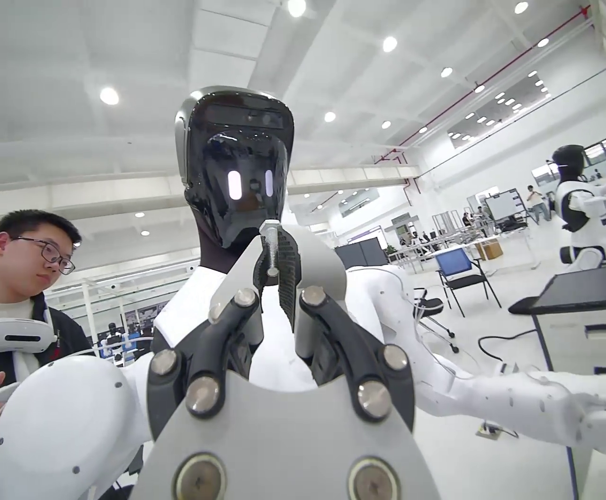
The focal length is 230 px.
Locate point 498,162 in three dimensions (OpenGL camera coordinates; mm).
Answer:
(5516, 2066, -5649)

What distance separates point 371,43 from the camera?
378.4 centimetres

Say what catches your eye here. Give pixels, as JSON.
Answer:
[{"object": "silver threaded metal bolt", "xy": [271, 247]}]

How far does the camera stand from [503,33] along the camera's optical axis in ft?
13.108

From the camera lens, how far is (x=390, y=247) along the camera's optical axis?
20.316ft

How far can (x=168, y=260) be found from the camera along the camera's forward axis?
6.143 meters

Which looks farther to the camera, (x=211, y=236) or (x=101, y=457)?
(x=211, y=236)

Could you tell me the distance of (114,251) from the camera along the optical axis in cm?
570.1

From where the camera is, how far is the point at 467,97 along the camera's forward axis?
5.607 meters

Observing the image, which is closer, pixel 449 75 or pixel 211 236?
pixel 211 236

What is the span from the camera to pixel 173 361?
0.068 meters

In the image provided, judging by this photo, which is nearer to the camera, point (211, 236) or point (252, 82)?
point (211, 236)

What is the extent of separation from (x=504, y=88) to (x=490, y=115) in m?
0.714

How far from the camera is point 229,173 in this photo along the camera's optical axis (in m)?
0.298

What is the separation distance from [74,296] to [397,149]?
375.52 inches

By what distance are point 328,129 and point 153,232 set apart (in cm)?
528.5

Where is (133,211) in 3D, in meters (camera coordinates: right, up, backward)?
(-3.363, 0.604, -4.787)

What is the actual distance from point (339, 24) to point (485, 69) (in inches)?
160.99
